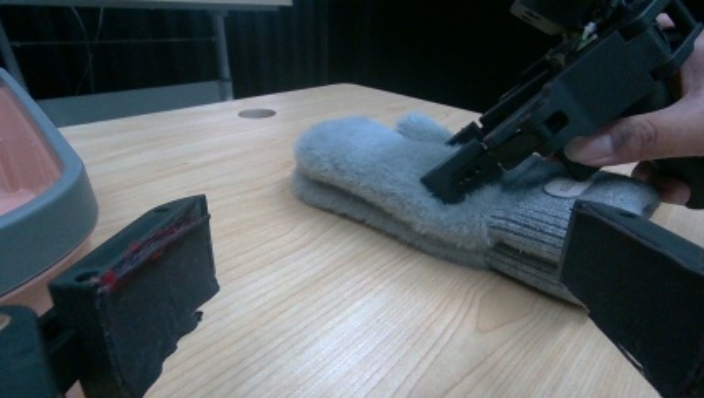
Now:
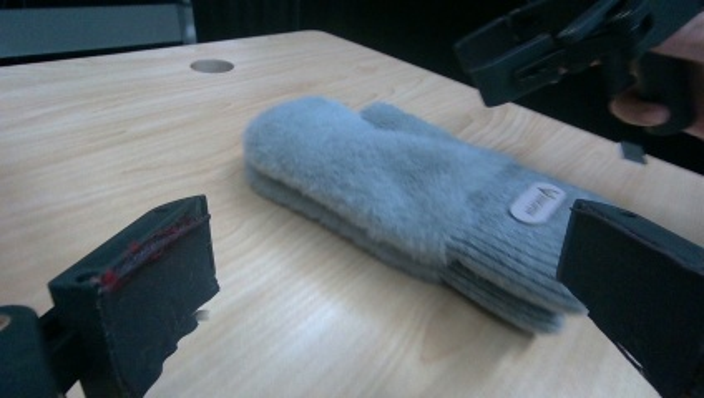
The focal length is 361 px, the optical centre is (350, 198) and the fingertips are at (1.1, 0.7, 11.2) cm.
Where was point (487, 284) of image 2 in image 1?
[533, 259]
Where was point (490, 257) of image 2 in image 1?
[531, 228]
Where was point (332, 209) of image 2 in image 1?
[380, 205]
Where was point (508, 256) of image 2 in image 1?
[548, 223]
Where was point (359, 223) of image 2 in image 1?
[406, 216]
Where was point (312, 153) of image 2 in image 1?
[364, 154]
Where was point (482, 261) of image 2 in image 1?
[523, 233]
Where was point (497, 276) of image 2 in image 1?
[539, 244]
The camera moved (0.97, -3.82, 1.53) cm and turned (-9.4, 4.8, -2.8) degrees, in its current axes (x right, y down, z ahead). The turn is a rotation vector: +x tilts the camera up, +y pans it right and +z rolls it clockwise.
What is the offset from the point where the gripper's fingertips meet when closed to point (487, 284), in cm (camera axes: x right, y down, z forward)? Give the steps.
In image 1: (533, 259)
Lens distortion: small
Without the rotation = (533, 259) rotated by (9.4, -4.8, 2.8) degrees = (492, 206)
Parallax in y = 206 - 284 = -78 px
Pixels from centre = 206 - 198 = 8 px
Depth = (focal length * move down - pixels from centre * move ahead) / parallax = (361 * (-3.82) - 8 * 1.53) / (-78) = (-1379.02 - 12.24) / (-78) = -1391.26 / (-78) = 17.8 cm
Right of the camera = (x - centre x) * depth / focal length = (487 - 350) * 17.8 / 361 = 6.8 cm
Down from the camera = (y - centre y) * depth / focal length = (284 - 198) * 17.8 / 361 = 4.2 cm
From the fingertips = (right, down, depth) - fingertips = (6.8, 4.2, 17.8) - (1.1, 0.7, 11.2) = (5.7, 3.5, 6.6) cm
If I closed now, would that point be between the fingertips? no
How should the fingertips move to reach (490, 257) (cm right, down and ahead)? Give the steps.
In image 1: (531, 228)
Lens distortion: small
Without the rotation = (531, 228) rotated by (9.4, -4.8, 2.8) degrees = (494, 176)
Parallax in y = 176 - 257 = -81 px
Pixels from centre = 176 - 198 = -22 px
Depth = (focal length * move down - pixels from centre * move ahead) / parallax = (361 * (-3.82) - (-22) * 1.53) / (-81) = (-1379.02 - (-33.66)) / (-81) = -1345.36 / (-81) = 16.6 cm
Right of the camera = (x - centre x) * depth / focal length = (490 - 350) * 16.6 / 361 = 6.4 cm
Down from the camera = (y - centre y) * depth / focal length = (257 - 198) * 16.6 / 361 = 2.7 cm
From the fingertips = (right, down, depth) - fingertips = (6.4, 2.7, 16.6) - (1.1, 0.7, 11.2) = (5.3, 2.0, 5.4) cm
If I closed now, would that point be between the fingertips? no
